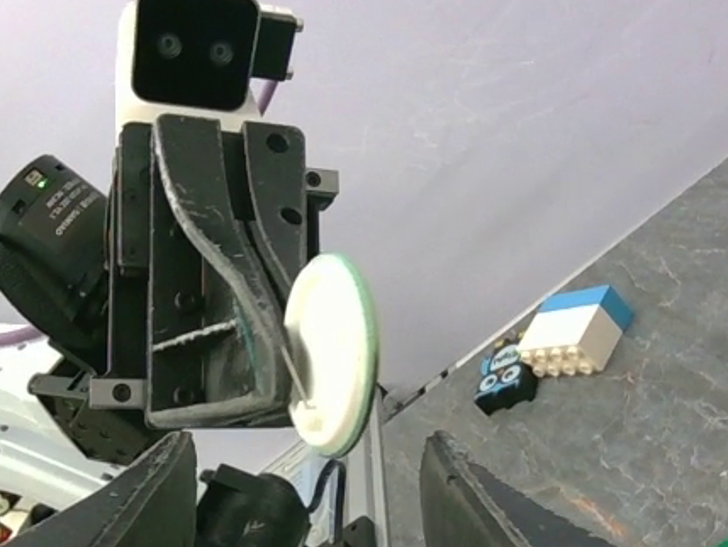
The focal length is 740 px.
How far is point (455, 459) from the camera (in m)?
0.123
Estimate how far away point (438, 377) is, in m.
0.756
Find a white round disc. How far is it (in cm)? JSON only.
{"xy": [331, 325], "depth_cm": 15.0}
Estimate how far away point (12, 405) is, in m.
0.421
